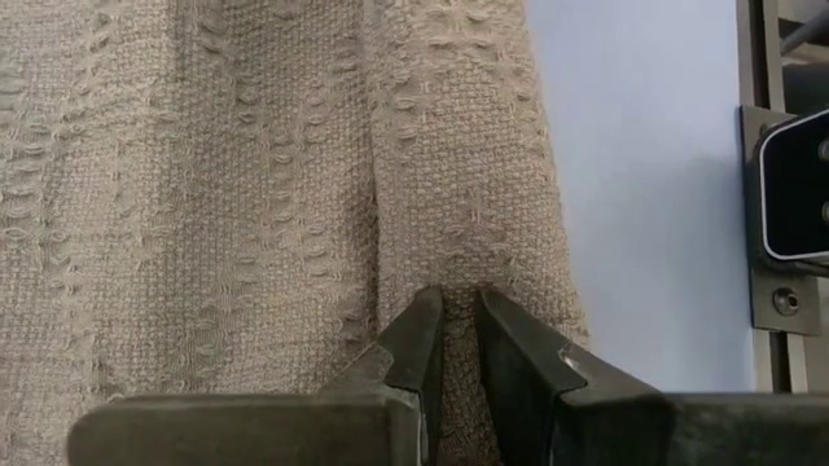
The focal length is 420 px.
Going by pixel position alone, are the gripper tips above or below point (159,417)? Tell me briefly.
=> The gripper tips appear above point (159,417) in the frame.
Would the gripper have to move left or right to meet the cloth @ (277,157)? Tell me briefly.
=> In the photo, the cloth @ (277,157) is found to the left of the gripper.
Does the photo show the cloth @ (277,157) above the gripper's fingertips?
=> Yes.
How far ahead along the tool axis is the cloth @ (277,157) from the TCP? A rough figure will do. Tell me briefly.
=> Measured along the approach axis, the fingertips are short of the cloth @ (277,157) by 0.03 m.
